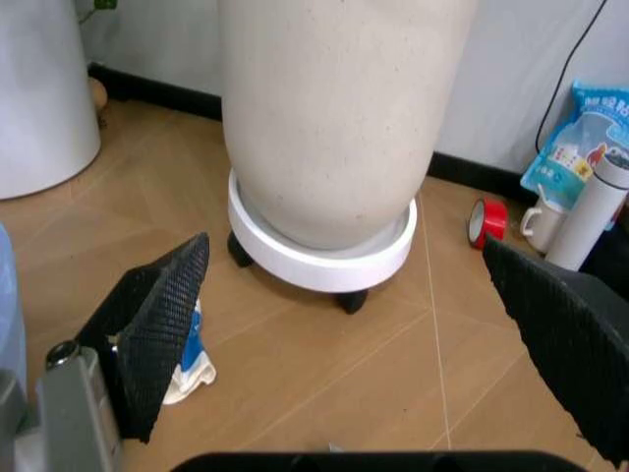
Estimate the distance between the camera and the blue-white wrapper at (191, 357). [centimeters] Leave out the unit. 47.1
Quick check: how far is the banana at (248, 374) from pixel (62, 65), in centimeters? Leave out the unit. Not in frame
